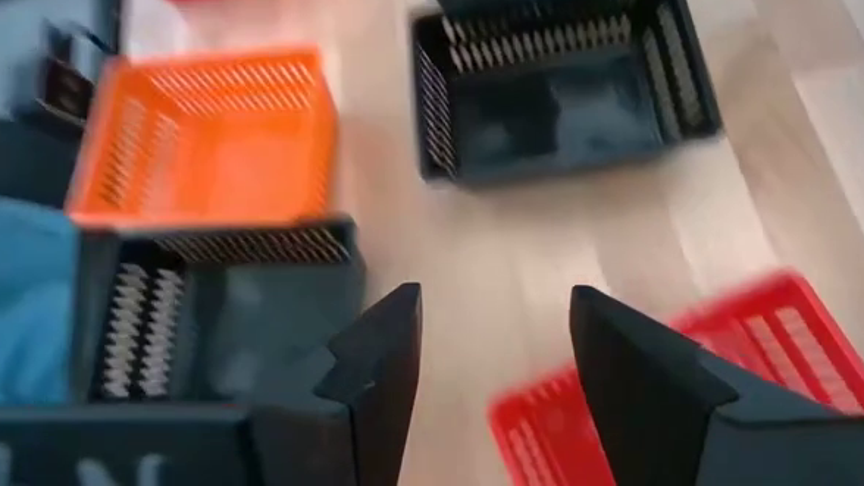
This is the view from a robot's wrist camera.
How far is the red basket located at (773, 342) from the end effector fingertips (inches)?
Answer: 8.9 inches
